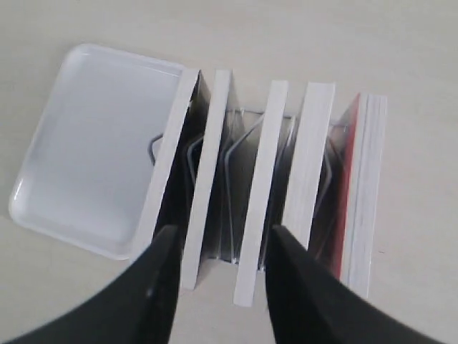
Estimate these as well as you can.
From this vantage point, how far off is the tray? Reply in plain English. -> Its depth is about 47cm.
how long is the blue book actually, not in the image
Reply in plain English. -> My estimate is 14cm.
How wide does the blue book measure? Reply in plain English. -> I'd say 1cm.
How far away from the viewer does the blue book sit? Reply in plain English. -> 22cm.
